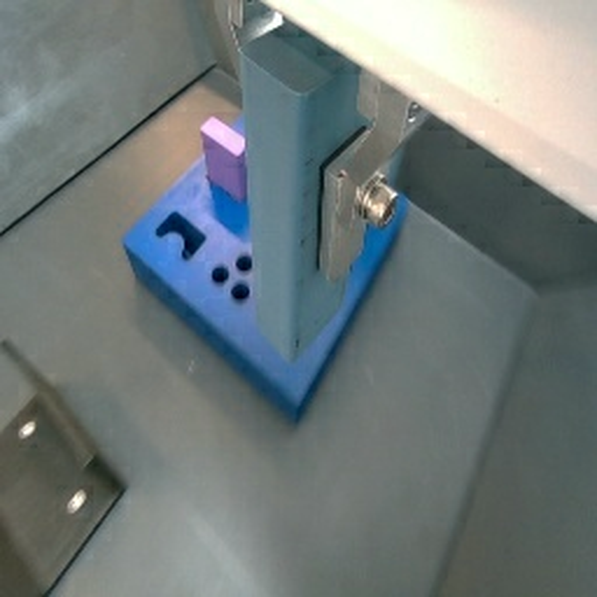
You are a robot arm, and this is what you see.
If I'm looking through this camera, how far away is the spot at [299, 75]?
Around 10.0 centimeters.
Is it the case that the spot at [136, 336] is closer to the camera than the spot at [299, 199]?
Nope.
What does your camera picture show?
It shows a grey-blue gripper finger over a blue block with holes and an upright purple piece, on a grey surface.
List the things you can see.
Blue block with holes, purple piece, gripper finger, metal bracket, bolt, dark bracket with screws, grey surface
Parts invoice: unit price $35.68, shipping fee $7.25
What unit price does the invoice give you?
$35.68
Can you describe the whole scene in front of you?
I'm looking down at a blue block with holes and a cutout in its top, resting on a grey surface. A purple piece stands upright on it, and a grey-blue gripper finger with a metal bracket and bolt covers part of it. A dark bracket with two shiny screws is at the lower left, and a pale panel crosses the upper right.
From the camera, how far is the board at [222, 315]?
Around 34.7 centimeters.
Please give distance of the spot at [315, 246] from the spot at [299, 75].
Around 4.8 centimeters.
